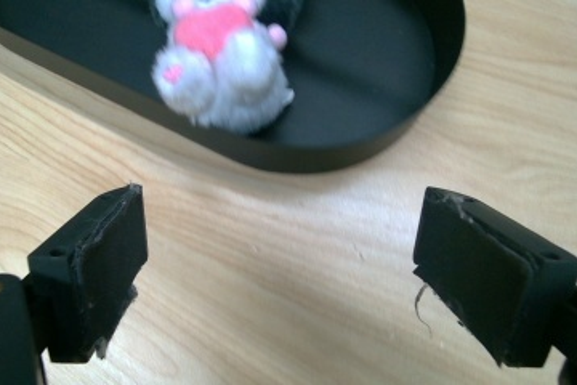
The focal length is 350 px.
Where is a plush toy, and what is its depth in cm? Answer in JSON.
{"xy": [220, 79], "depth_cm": 13.4}
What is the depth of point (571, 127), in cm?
17.4
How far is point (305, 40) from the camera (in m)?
0.195
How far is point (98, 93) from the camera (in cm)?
18.8
